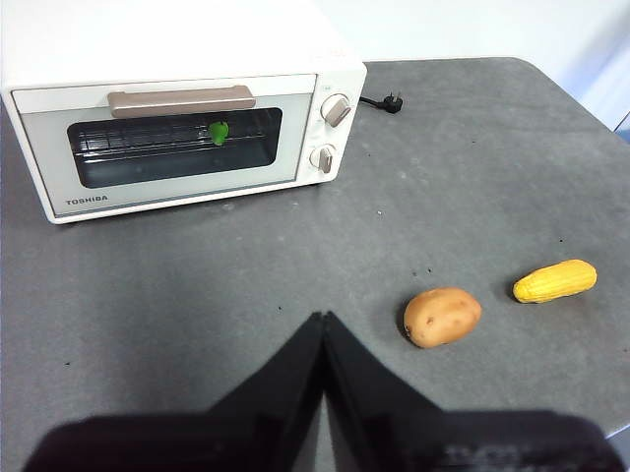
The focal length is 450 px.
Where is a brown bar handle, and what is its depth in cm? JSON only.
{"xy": [178, 102], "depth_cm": 41.6}
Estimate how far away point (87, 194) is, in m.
0.491
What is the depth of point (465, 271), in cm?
61.5
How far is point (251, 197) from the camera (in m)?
0.626
